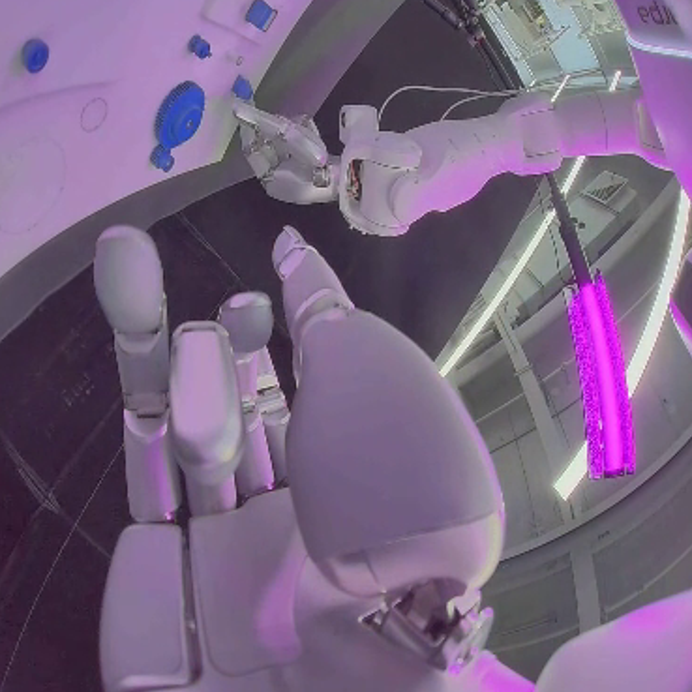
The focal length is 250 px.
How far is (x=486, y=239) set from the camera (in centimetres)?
121.5

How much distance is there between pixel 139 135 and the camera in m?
0.155

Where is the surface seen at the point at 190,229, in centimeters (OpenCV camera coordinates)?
(-65.7, -39.8, 90.1)

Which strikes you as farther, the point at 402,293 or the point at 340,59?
the point at 402,293

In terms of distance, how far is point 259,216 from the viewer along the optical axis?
0.974 m

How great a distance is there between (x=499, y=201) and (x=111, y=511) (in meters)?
1.905

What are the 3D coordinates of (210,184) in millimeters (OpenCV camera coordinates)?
(-244, -239, 385)

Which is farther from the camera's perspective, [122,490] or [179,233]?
[179,233]

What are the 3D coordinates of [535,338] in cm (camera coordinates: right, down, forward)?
(220.0, -5.2, 250.0)

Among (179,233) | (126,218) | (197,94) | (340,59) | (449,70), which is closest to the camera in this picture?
(197,94)

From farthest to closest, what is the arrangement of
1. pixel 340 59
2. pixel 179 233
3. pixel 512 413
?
pixel 512 413 > pixel 179 233 > pixel 340 59

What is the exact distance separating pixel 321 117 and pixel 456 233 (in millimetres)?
808

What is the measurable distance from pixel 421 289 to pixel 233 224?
0.911 meters

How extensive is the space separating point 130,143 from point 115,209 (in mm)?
71

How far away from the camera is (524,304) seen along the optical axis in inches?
105.08

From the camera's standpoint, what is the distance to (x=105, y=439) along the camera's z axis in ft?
1.562

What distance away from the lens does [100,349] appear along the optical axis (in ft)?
1.769

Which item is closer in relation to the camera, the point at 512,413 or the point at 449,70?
the point at 449,70

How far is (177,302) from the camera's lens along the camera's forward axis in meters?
0.759

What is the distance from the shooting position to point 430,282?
1.222m

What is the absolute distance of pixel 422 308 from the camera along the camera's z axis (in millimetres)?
1258

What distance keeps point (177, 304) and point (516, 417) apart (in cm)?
306.1

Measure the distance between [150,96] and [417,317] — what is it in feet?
4.112
